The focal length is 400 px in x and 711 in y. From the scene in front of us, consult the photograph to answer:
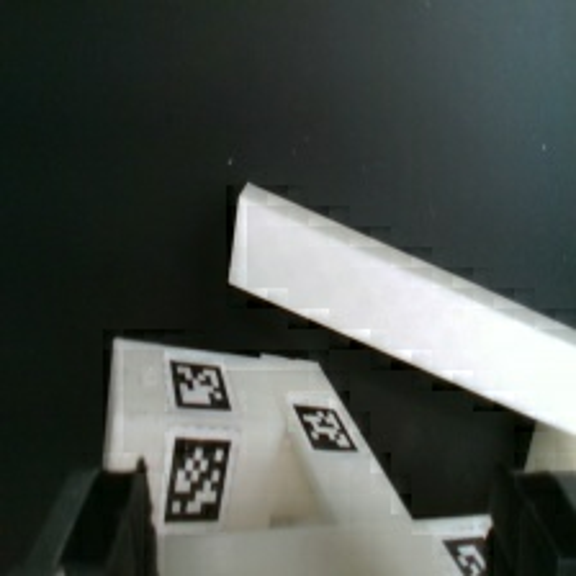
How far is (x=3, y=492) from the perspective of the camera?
20.4 cm

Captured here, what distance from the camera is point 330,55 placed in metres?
0.177

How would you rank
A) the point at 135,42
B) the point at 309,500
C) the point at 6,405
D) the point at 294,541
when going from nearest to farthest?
the point at 294,541, the point at 309,500, the point at 135,42, the point at 6,405

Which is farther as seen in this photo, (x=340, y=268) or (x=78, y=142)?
(x=78, y=142)

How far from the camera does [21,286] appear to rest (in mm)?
190

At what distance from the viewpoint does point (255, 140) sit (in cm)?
18.2

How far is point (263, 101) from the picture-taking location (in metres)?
0.179

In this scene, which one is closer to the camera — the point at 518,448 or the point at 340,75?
the point at 340,75

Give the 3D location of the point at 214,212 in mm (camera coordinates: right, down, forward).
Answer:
(-36, -18, 186)

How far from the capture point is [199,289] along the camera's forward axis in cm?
19.0

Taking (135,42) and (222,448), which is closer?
(222,448)

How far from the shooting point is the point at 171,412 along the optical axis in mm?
141

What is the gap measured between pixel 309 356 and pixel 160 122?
0.298ft

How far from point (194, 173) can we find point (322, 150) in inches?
2.29

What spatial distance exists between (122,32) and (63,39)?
2.6 cm

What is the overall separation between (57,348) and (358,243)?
0.473 ft

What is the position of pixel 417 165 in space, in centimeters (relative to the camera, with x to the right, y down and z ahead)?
(5.6, -3.0, 18.3)

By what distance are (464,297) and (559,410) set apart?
0.160ft

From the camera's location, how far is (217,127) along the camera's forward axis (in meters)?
0.181

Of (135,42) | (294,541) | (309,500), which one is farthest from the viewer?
(135,42)

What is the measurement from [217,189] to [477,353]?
0.117 m

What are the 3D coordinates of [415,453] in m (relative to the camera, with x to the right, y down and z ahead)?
(0.061, 0.047, 0.201)

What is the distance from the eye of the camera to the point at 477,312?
0.524 feet
